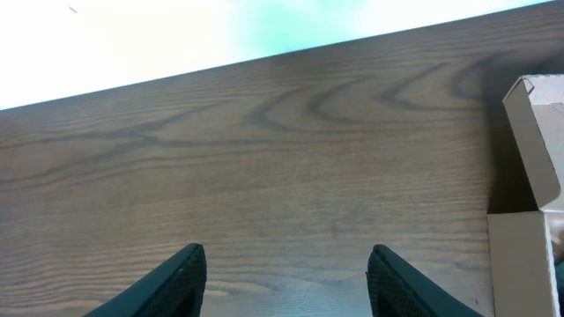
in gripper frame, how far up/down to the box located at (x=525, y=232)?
It's 0.126 metres down in the gripper's frame.
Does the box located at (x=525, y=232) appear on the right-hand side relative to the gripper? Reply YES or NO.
YES
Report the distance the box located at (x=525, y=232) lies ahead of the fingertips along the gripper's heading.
0.160 metres ahead.
